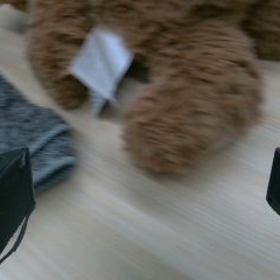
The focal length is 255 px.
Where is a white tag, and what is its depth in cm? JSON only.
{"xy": [100, 63], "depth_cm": 18.2}
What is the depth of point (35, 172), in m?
0.147
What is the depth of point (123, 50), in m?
0.182
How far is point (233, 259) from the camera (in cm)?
13.6
